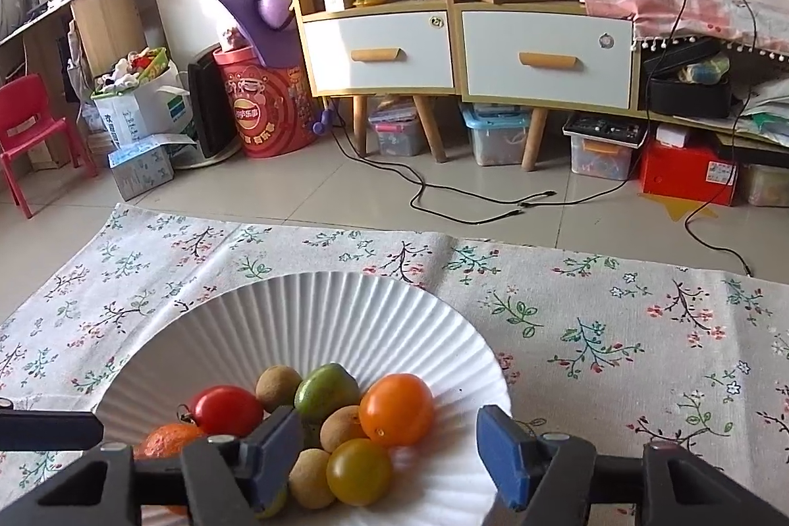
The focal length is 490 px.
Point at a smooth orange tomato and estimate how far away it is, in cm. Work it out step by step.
Position in the image: (397, 409)
Opposite edges: (359, 410), (434, 410)
Size in the image = 434 − 359 = 75 px
True size ≈ 3.3 cm
Depth = focal length × true size ÷ size in the image = 490 × 3.3 ÷ 75 = 21.6 cm
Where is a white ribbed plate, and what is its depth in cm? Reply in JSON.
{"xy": [375, 326], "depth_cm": 27.0}
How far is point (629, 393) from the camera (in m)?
0.240
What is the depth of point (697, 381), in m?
0.235
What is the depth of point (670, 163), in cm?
91.9
